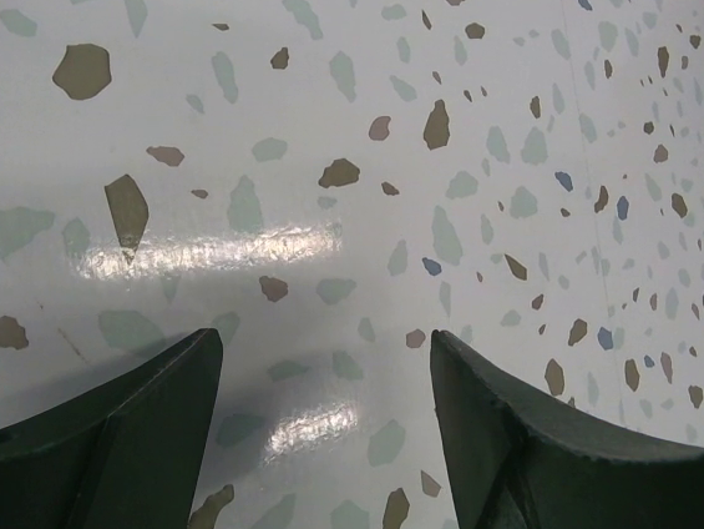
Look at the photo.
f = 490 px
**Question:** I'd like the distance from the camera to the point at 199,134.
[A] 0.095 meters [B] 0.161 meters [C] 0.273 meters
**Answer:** [B] 0.161 meters

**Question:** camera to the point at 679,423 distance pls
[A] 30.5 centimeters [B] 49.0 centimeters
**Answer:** [A] 30.5 centimeters

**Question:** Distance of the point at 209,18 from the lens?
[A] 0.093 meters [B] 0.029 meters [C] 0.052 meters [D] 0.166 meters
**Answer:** [D] 0.166 meters

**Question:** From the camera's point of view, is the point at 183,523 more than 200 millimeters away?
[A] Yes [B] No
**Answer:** [B] No

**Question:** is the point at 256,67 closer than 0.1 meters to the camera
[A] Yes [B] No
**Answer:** [B] No

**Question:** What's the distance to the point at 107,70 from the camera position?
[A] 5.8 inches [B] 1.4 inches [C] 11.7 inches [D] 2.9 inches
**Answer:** [A] 5.8 inches

